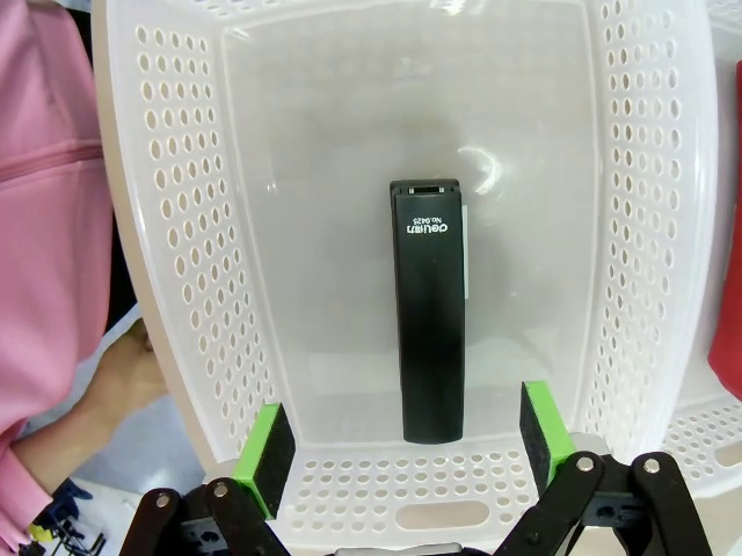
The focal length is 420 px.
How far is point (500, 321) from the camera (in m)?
0.223
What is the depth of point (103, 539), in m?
2.099
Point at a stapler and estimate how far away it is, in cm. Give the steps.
Pixel: (428, 308)
Edge pixels: (396, 313), (463, 309)
Apparent size = sqrt((463 - 396)^2 + (313 - 309)^2) = 67 px
Physical size: about 2.8 cm
Distance = focal length * physical size / apparent size = 420 * 2.8 / 67 = 17.6 cm
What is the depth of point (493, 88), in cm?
17.8
